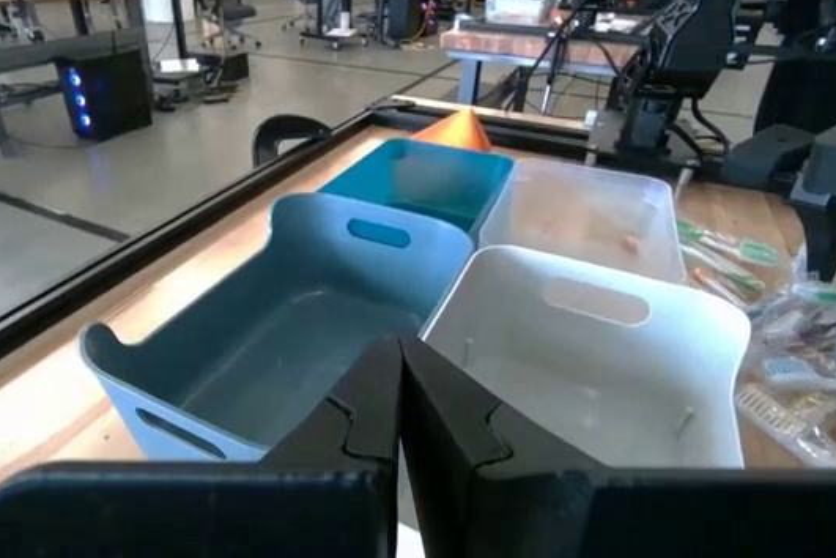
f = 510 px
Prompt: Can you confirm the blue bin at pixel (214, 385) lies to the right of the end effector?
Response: No.

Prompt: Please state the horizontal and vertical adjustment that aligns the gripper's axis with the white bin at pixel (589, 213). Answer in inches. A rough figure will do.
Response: You'd move 8 inches to the right and 2 inches down.

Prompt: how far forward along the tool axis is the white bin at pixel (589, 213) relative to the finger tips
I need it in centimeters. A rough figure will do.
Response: 38 centimeters.

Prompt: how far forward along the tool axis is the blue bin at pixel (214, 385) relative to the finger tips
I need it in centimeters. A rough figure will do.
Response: Around 17 centimeters to go.

